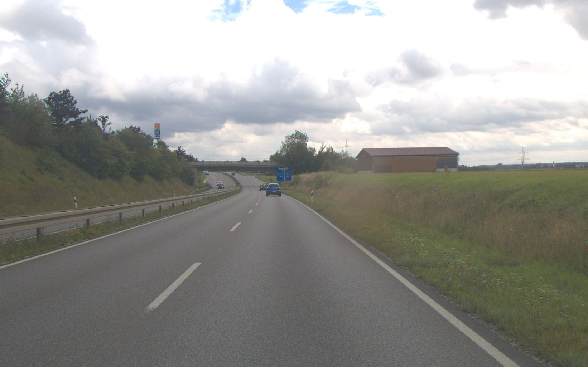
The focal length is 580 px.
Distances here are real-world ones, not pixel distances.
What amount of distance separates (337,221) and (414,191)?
8013 millimetres

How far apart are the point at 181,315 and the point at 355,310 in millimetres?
2113

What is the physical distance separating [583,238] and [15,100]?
63.7m

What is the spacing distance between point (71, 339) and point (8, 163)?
53.1 meters

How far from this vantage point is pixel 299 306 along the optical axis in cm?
730

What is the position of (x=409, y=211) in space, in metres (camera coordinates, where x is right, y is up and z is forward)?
(5.18, -1.18, 25.93)

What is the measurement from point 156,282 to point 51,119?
64.5 metres

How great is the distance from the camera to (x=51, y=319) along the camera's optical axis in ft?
21.9

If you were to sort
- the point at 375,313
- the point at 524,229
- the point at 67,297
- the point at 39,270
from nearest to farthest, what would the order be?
1. the point at 375,313
2. the point at 67,297
3. the point at 39,270
4. the point at 524,229

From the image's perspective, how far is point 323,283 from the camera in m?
9.02

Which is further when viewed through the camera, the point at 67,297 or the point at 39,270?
the point at 39,270

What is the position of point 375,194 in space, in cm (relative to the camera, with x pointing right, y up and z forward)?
(543, -68, 3842)

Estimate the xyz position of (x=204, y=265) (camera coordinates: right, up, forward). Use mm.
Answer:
(-1695, -1480, 10920)

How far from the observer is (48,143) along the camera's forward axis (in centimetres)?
6765

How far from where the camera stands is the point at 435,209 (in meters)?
24.0

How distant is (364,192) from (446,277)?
3626cm

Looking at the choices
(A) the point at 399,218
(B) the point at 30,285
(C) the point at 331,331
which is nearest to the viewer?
(C) the point at 331,331

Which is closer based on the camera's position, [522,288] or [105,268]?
[522,288]

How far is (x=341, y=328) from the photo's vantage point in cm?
622

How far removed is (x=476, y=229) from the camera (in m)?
17.4

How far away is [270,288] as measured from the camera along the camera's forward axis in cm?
856

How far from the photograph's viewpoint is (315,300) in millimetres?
7728

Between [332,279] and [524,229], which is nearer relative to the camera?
[332,279]
